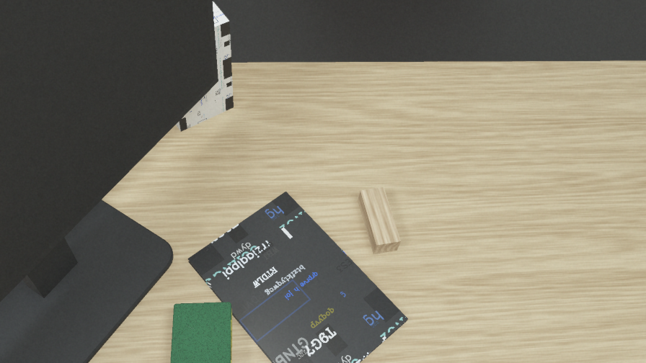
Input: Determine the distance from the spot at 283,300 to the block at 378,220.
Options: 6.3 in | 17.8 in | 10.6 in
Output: 6.3 in
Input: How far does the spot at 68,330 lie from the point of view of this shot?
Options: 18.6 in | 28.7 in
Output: 28.7 in
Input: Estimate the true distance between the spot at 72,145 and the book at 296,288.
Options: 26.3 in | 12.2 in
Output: 12.2 in
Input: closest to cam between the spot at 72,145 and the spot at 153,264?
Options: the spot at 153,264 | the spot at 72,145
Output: the spot at 72,145
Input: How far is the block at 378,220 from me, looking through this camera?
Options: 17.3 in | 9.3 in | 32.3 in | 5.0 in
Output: 32.3 in
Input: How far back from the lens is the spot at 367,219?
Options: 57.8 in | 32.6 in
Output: 32.6 in
